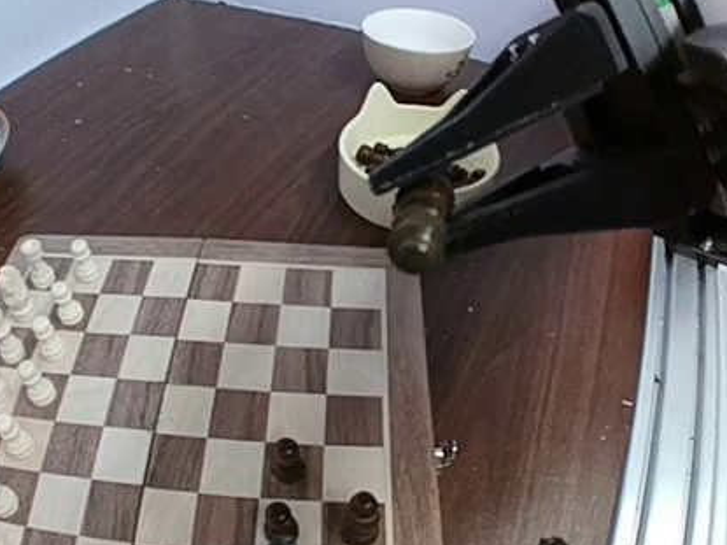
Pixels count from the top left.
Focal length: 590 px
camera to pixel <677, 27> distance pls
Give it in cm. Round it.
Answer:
13
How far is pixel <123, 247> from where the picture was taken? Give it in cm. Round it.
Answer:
38
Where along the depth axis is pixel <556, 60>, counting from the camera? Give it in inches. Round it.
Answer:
5
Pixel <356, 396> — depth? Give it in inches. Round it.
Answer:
12
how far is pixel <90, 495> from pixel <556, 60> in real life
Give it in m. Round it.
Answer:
0.27
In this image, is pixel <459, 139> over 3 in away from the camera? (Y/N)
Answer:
Y
